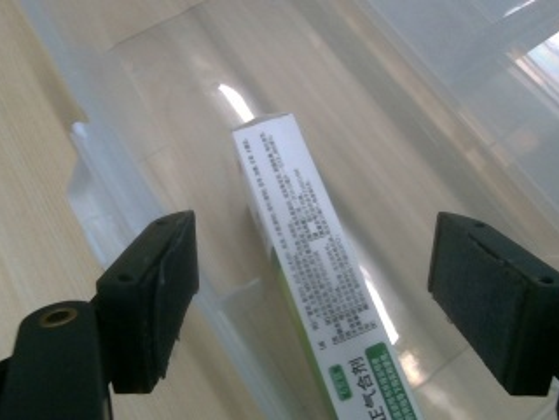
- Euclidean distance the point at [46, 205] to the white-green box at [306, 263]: 0.193 m
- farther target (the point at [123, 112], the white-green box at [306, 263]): the point at [123, 112]
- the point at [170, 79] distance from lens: 0.272 m
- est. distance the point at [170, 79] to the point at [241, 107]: 0.057 m
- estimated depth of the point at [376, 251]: 0.239 m
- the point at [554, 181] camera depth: 0.257 m
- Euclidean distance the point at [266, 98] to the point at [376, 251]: 0.129 m
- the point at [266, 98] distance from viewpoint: 0.269 m
